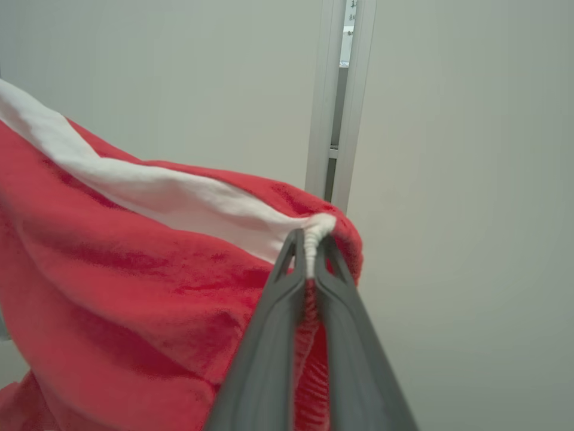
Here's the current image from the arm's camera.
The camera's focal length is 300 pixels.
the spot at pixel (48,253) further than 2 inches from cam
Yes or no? yes
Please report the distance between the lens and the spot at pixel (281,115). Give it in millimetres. 524 millimetres
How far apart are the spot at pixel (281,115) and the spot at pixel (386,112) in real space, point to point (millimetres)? 179 millimetres
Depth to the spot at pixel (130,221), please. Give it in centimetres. 12.9 centimetres
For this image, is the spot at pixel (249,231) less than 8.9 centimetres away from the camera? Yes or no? no
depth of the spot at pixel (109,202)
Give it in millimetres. 137 millimetres
